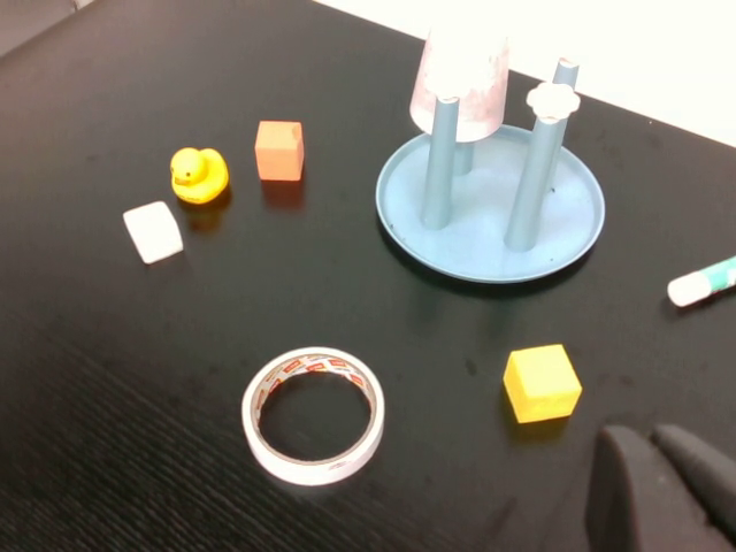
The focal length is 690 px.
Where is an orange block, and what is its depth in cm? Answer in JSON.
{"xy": [280, 143], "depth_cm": 62.0}
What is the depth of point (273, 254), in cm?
56.3
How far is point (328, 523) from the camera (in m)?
0.415
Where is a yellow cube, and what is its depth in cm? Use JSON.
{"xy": [543, 385], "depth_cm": 43.4}
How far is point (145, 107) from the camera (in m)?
0.700
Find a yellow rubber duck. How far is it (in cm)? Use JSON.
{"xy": [200, 177], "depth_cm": 60.1}
